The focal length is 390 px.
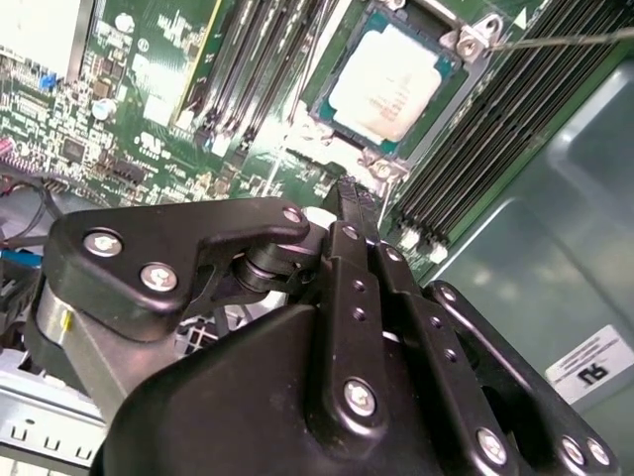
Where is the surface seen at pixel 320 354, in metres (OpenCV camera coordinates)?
(0.001, 0.021, 0.071)

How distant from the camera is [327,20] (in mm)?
177

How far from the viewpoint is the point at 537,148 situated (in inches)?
8.14

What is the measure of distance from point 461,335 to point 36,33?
0.721ft

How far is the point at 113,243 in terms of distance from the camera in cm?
7.2

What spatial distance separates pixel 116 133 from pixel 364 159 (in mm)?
135

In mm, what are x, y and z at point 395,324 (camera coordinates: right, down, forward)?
(20, 22, 99)

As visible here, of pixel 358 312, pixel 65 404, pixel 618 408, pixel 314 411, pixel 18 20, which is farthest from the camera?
pixel 65 404

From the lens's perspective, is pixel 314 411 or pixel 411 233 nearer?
pixel 314 411

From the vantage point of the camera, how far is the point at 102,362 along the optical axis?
64 mm

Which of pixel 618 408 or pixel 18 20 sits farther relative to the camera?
pixel 18 20

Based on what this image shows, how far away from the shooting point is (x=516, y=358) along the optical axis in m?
0.103

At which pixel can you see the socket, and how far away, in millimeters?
(466, 41), 176 millimeters

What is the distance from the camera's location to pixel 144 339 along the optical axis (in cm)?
6.9

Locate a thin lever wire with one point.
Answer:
(564, 41)

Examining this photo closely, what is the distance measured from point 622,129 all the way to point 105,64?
243mm

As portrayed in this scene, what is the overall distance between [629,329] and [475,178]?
4.23 inches

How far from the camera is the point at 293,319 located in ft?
0.271

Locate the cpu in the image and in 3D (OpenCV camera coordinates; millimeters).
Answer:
(388, 84), at (35, -71, 185)

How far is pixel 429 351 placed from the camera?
8.2 centimetres
